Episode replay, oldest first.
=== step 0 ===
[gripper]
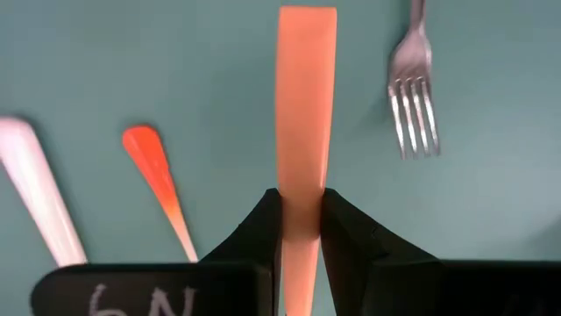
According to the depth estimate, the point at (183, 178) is 6 inches from the camera.
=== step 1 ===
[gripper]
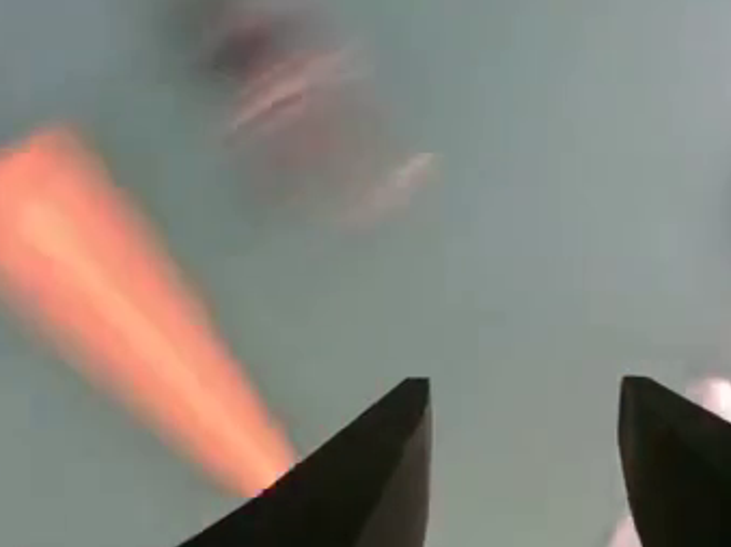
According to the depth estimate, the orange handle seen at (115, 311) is 7 inches from the camera.
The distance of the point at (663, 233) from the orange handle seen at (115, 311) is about 7 inches.
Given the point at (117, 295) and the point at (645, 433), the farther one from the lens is the point at (117, 295).
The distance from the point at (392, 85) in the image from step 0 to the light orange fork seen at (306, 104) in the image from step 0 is 4 inches.
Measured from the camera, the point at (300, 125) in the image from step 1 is 7 inches away.
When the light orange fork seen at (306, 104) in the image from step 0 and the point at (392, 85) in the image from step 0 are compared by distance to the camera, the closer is the light orange fork seen at (306, 104) in the image from step 0.
